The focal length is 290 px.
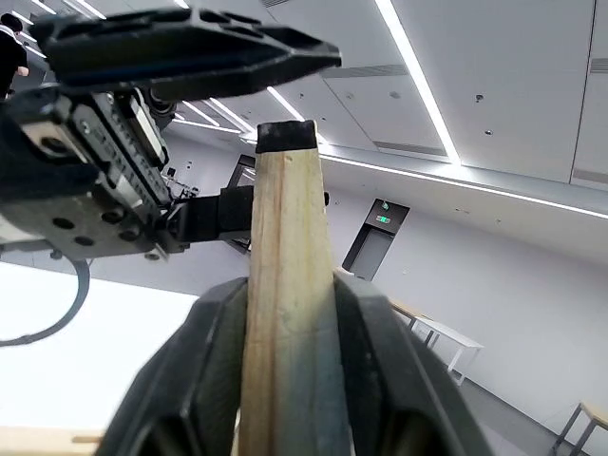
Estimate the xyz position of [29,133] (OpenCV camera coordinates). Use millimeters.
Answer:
(-94, -41, 99)

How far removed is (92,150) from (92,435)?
346mm

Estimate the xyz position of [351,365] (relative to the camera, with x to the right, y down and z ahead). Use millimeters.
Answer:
(13, 29, 73)

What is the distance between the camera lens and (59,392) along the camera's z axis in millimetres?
354

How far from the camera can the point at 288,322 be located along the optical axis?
0.086 m

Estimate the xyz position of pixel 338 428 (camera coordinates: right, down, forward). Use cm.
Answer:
(0.9, 4.5, 7.3)

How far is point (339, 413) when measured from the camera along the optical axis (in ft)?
0.244

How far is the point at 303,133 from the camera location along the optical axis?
128 mm

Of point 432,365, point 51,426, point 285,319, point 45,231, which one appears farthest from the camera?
point 51,426

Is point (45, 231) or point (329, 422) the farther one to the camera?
point (45, 231)

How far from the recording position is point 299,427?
0.074 meters

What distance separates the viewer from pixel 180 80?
0.088 metres

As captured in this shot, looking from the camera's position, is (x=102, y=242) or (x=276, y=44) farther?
(x=102, y=242)

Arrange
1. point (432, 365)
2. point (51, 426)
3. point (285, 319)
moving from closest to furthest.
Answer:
point (432, 365) < point (285, 319) < point (51, 426)

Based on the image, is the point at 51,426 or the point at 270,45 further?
the point at 51,426

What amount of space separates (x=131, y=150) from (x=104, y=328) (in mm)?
502

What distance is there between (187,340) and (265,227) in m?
0.051

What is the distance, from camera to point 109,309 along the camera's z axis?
22.44 inches

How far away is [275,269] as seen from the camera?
0.318ft

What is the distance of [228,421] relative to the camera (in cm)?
7.2

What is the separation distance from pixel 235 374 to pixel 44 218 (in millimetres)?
109
